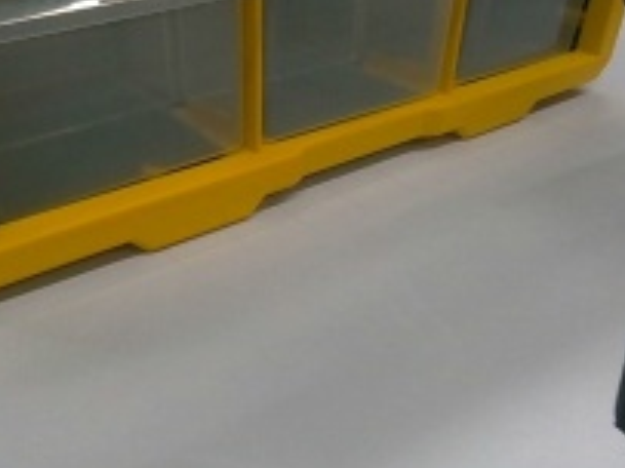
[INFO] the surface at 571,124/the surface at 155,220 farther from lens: The surface at 571,124.
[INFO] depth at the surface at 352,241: 28.1cm.
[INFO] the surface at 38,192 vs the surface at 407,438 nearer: The surface at 407,438.
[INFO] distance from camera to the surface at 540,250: 28.3cm.
